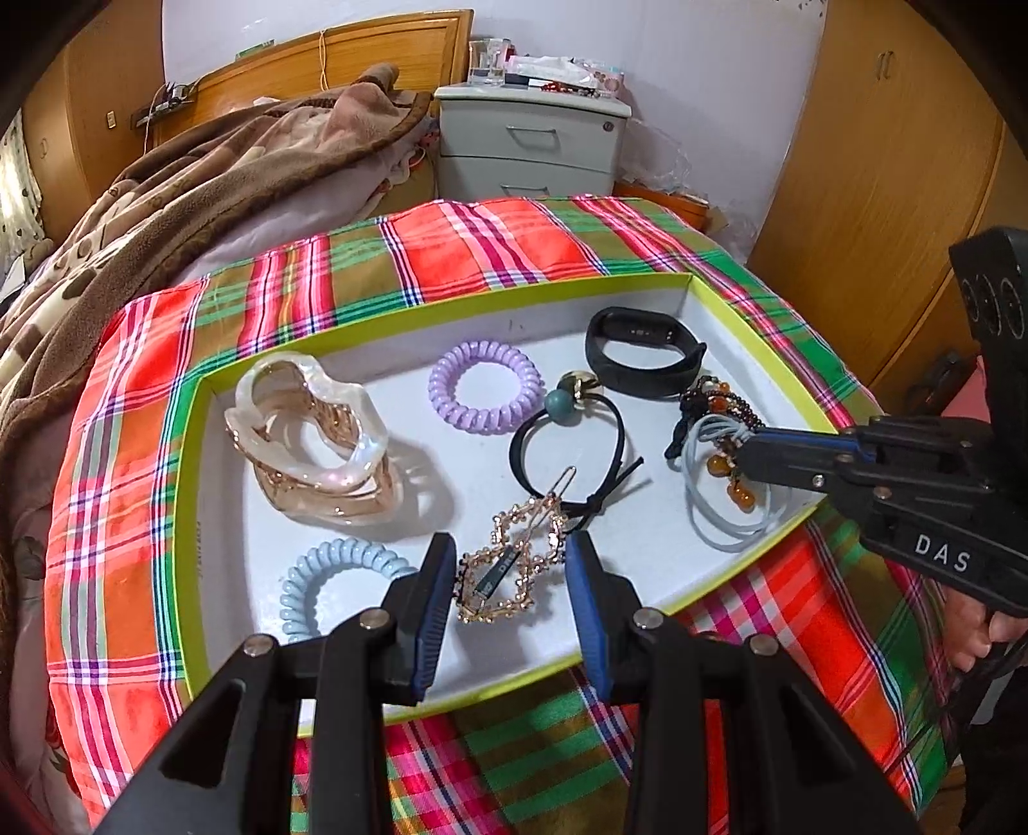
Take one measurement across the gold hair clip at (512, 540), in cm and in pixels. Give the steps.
Physical span: about 2.4 cm
Endpoints: (493, 525), (548, 568)
Span in the image = sqrt((548 - 493)^2 + (568 - 525)^2) = 70 px
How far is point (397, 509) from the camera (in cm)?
13.8
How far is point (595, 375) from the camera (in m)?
0.189
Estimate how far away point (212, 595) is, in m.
0.106
